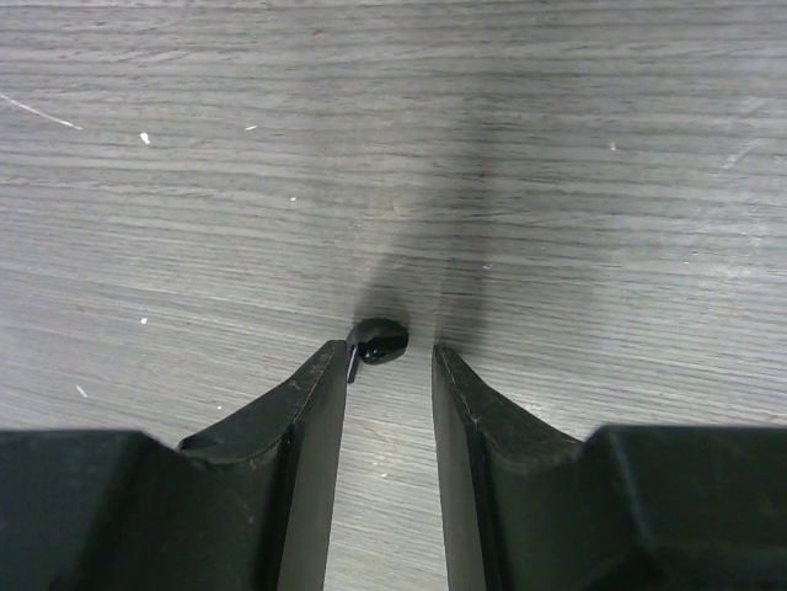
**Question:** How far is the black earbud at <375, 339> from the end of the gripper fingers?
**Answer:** The distance from the fingertips to the black earbud at <375, 339> is 0.6 cm.

